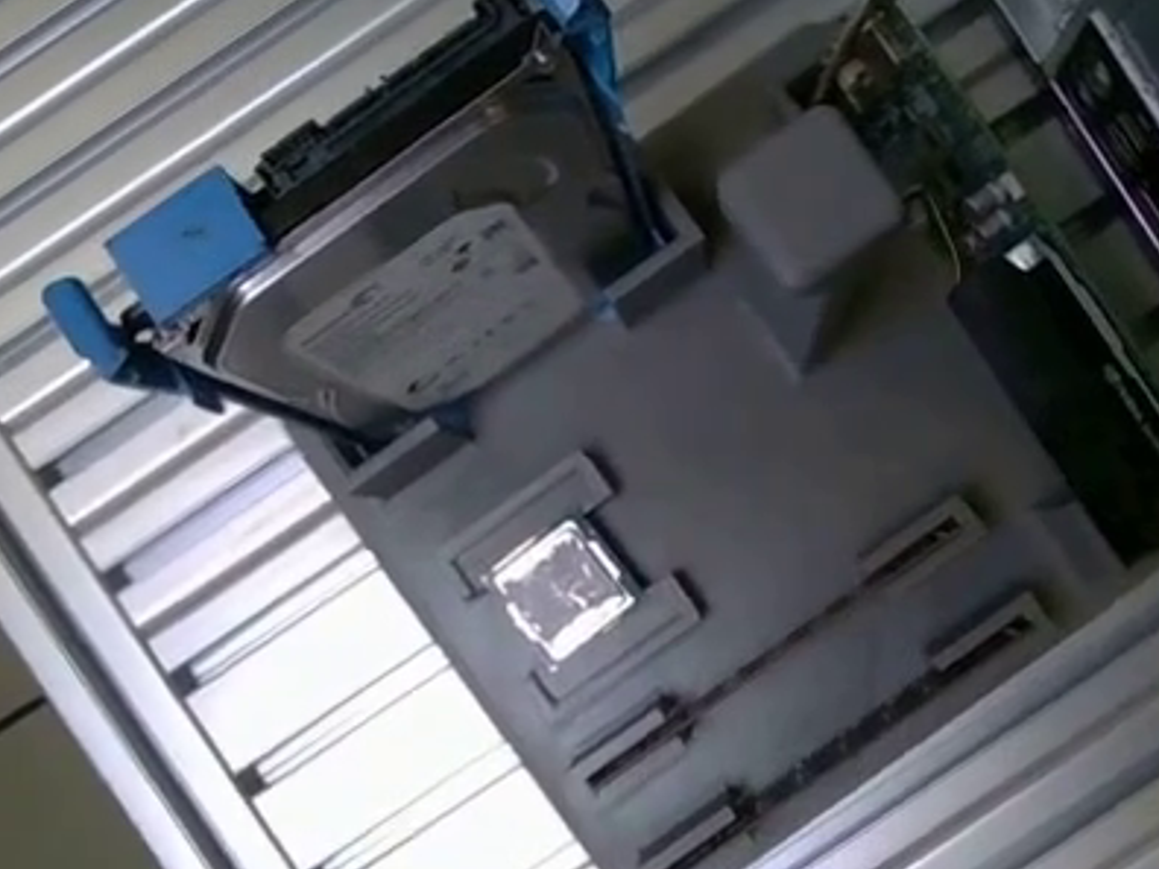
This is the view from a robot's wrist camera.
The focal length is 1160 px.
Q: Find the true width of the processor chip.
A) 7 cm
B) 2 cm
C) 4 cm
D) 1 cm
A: C
